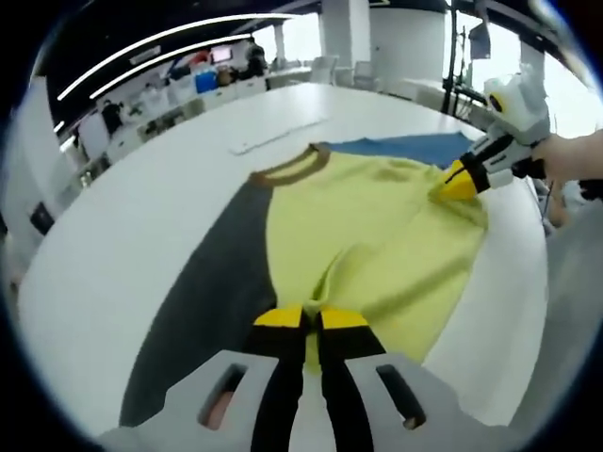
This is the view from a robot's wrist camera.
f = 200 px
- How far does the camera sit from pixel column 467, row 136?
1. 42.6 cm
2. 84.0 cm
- 1
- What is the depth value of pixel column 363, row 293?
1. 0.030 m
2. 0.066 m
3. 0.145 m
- 3
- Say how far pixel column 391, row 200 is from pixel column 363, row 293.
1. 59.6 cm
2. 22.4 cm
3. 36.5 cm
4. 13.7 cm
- 4
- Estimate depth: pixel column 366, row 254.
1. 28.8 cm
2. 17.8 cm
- 2
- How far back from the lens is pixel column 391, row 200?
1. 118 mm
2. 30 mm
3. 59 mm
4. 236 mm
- 4
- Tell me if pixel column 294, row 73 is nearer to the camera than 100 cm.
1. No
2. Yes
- 1
